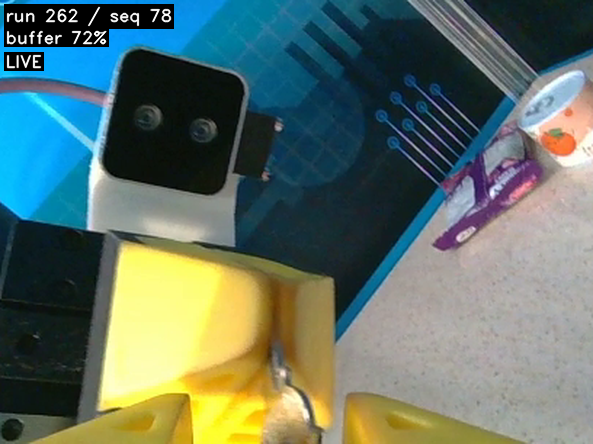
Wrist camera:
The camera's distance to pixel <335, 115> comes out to 83 centimeters.
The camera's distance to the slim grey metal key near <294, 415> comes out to 9 centimeters.
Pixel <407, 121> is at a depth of 86 centimeters.
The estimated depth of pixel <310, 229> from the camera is 81 centimeters.
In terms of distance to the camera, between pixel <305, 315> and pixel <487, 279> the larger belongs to pixel <487, 279>.
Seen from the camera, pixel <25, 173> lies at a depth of 71 centimeters.
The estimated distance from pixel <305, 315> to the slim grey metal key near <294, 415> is 2 centimeters.
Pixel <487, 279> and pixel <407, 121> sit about 36 centimeters from each other.
